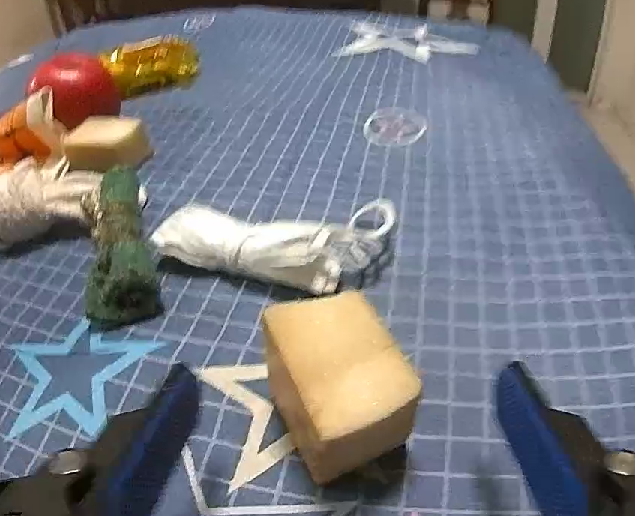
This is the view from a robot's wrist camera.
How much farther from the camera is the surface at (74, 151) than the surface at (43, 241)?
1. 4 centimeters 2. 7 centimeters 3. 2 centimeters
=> 1. 4 centimeters
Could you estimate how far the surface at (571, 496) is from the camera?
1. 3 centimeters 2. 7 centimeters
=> 2. 7 centimeters
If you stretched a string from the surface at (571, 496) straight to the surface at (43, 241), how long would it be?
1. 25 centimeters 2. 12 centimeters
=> 1. 25 centimeters
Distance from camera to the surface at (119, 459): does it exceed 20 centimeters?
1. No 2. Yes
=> 1. No
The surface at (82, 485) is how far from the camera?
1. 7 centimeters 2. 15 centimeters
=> 1. 7 centimeters
